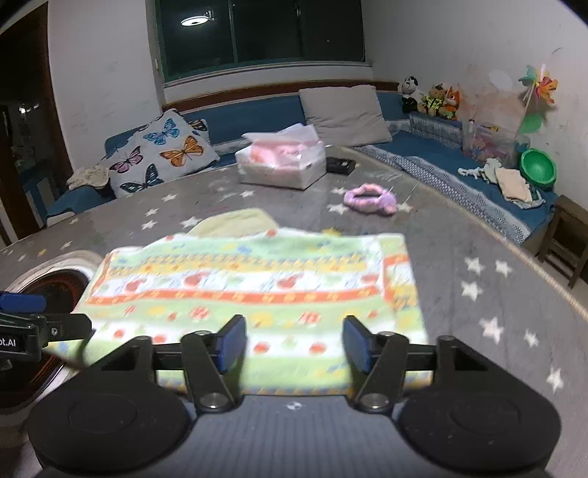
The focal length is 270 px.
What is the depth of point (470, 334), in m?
0.170
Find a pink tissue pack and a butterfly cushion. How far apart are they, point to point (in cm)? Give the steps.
Pink tissue pack: pixel (286, 158), depth ≈ 37.7 cm
Butterfly cushion: pixel (172, 148), depth ≈ 132.1 cm
Difference across the image ≈ 79.6 cm
Depth difference = 132.1 − 37.7 = 94.4 cm
Straight-line distance = √(difference across the image² + depth difference²) = √(79.6² + 94.4²) = 123.5 cm
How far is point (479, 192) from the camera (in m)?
1.035
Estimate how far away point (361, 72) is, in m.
2.280
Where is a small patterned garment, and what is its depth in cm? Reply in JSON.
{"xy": [294, 284], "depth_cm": 20.9}
